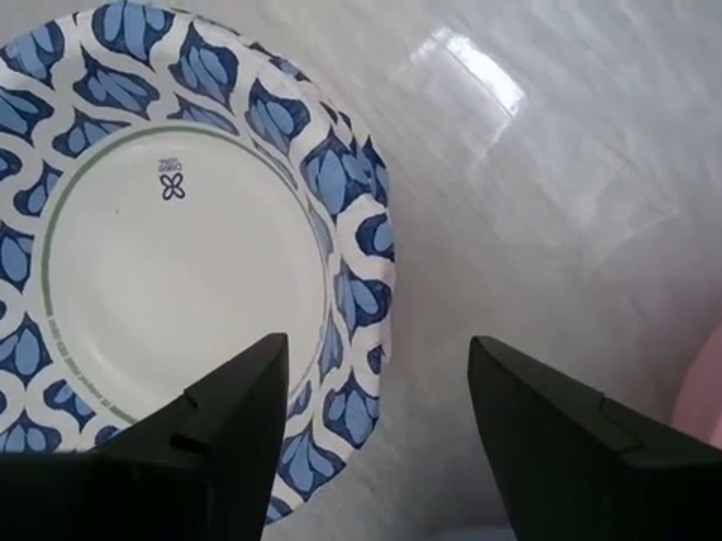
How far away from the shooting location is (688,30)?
0.608 feet

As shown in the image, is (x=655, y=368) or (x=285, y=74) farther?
(x=655, y=368)

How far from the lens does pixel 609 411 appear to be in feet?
0.24

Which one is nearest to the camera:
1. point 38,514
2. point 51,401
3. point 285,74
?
point 38,514

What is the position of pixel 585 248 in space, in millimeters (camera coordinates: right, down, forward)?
(88, -9, 198)

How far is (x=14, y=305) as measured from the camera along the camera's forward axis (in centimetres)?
19.5

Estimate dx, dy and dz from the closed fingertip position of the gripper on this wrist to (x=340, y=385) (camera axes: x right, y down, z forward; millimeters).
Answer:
(-10, 18, 46)

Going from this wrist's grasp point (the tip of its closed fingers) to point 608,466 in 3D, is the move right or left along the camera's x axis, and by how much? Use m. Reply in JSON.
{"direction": "right", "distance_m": 0.027}

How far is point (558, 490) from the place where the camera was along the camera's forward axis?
73 mm

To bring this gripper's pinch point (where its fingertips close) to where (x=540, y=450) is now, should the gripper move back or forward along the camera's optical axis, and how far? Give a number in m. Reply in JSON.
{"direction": "back", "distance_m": 0.032}

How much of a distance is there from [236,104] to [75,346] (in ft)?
0.42

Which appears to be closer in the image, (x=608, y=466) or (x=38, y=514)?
(x=38, y=514)

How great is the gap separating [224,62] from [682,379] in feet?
0.67

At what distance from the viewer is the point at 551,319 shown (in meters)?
0.20

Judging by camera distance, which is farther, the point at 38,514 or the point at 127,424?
the point at 127,424

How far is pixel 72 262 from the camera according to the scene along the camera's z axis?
0.701 ft

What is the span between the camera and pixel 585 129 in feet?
0.64

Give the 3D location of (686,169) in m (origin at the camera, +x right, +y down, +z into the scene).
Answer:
(0.121, -0.038, 0.189)

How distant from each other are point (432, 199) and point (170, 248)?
0.12 m

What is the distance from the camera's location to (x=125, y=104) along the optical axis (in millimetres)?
184

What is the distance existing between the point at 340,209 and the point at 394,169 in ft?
0.23

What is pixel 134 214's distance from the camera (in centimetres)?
21.2

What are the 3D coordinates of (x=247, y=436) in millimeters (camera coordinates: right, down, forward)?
(-17, 24, 71)

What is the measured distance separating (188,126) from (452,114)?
0.356 feet

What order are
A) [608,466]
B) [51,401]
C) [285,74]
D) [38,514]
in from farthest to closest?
[51,401] > [285,74] > [608,466] > [38,514]

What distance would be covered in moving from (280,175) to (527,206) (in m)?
0.10

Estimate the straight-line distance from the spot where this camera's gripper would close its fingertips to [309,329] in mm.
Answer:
90
